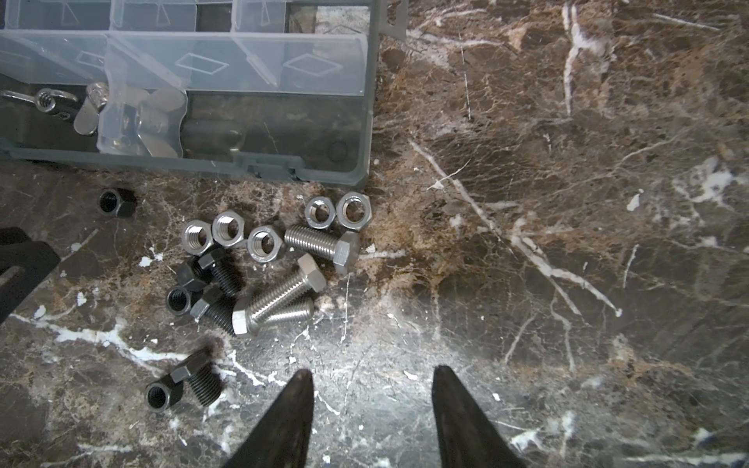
Query: If only the right half of the picture were blacked out, would the short black hex-head bolt near (214, 260) be mostly blacked out too?
(A) yes (B) no
Result: B
Query: Which side edge of the image, left or right, would the black nut near (115, 199) reach if pushed sideways along the longest route out?
(A) right (B) left
Result: A
